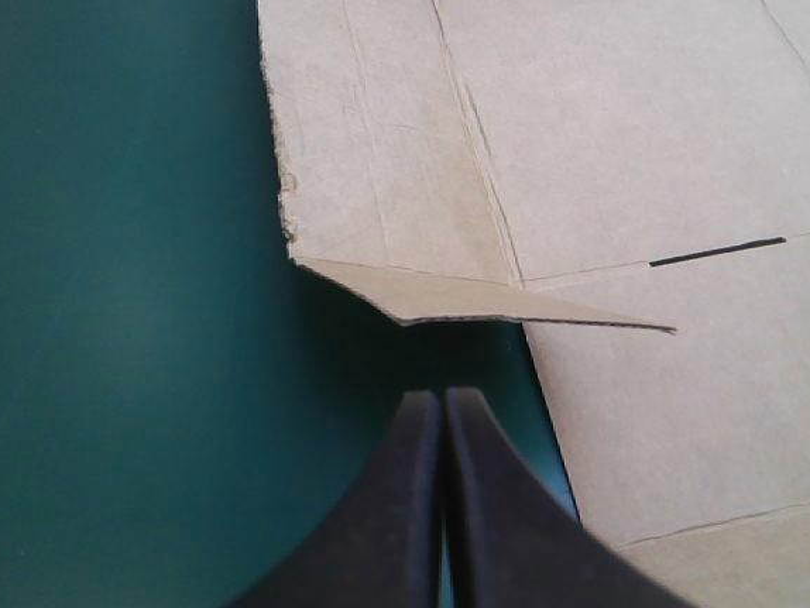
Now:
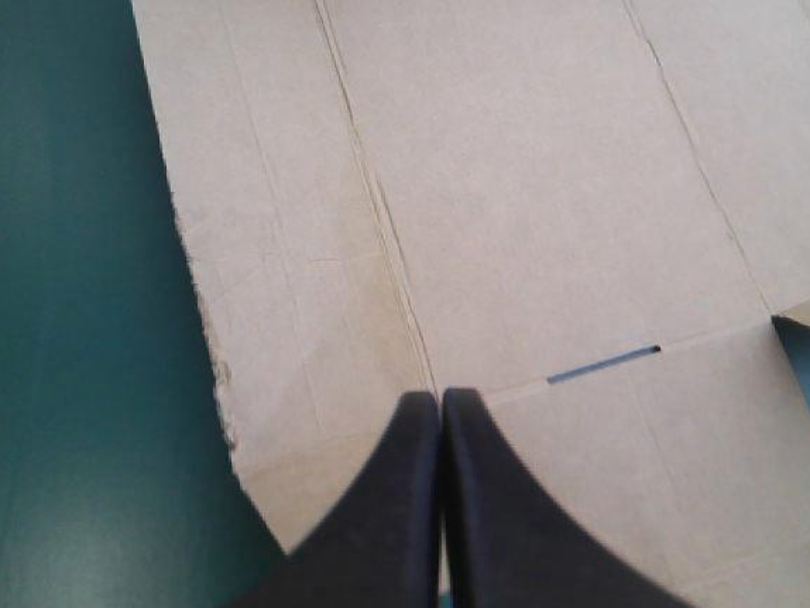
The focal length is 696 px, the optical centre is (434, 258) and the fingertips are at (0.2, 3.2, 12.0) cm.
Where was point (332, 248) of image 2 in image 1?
[414, 120]
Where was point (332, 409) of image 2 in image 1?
[402, 242]
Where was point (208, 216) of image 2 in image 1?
[293, 65]
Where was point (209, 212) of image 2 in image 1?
[295, 62]
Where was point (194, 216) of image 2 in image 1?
[280, 62]
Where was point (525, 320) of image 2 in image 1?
[623, 209]
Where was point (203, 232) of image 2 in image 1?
[287, 75]
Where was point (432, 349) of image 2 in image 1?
[515, 228]
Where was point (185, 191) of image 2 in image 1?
[274, 42]
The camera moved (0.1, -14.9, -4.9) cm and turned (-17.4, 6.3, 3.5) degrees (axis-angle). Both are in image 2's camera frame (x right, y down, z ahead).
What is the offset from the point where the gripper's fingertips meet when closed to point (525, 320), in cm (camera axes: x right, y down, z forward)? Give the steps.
In image 1: (623, 209)
Lens distortion: small
With the camera's turn undone = (623, 209) rotated by (17.4, -6.3, -3.5) degrees = (543, -21)
Disparity in y = -21 - 320 = -341 px
Pixels from centre = -21 - 258 = -279 px
Depth = (focal length * move down - pixels from centre * move ahead) / disparity = (696 * (-14.9) - (-279) * (-4.9)) / (-341) = (-10370.4 - 1367.1) / (-341) = -11737.5 / (-341) = 34.4 cm
Right of the camera = (x - centre x) * depth / focal length = (525 - 434) * 34.4 / 696 = 4.5 cm
Down from the camera = (y - centre y) * depth / focal length = (320 - 258) * 34.4 / 696 = 3.1 cm
Offset = (right, down, depth) - fingertips = (4.5, 3.1, 34.4) - (0.2, 3.2, 12.0) = (4.3, -0.1, 22.4) cm
Is that point where the fingertips would close? no
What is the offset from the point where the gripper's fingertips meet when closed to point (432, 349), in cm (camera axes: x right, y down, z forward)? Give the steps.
In image 1: (515, 228)
Lens distortion: small
With the camera's turn undone = (515, 228) rotated by (17.4, -6.3, -3.5) degrees = (431, 4)
Disparity in y = 4 - 349 = -345 px
Pixels from centre = 4 - 258 = -254 px
Depth = (focal length * move down - pixels from centre * move ahead) / disparity = (696 * (-14.9) - (-254) * (-4.9)) / (-345) = (-10370.4 - 1244.6) / (-345) = -11615 / (-345) = 33.7 cm
Right of the camera = (x - centre x) * depth / focal length = (432 - 434) * 33.7 / 696 = -0.1 cm
Down from the camera = (y - centre y) * depth / focal length = (349 - 258) * 33.7 / 696 = 4.4 cm
Offset = (right, down, depth) - fingertips = (-0.1, 4.4, 33.7) - (0.2, 3.2, 12.0) = (-0.3, 1.2, 21.7) cm
Is that point where the fingertips would close? no
